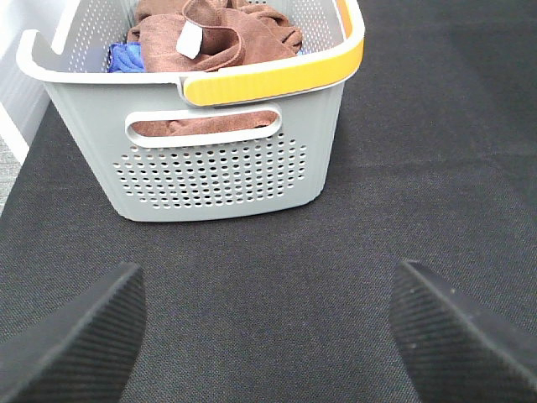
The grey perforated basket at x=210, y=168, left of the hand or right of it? Left
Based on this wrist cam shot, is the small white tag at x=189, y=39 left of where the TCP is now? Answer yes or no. Yes
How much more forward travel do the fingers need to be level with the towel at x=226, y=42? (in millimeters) 372mm
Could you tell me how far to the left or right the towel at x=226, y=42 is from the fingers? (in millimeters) Left: 38mm
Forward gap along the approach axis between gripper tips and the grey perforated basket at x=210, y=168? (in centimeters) 24.2cm
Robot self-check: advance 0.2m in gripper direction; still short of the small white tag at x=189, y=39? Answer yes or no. Yes
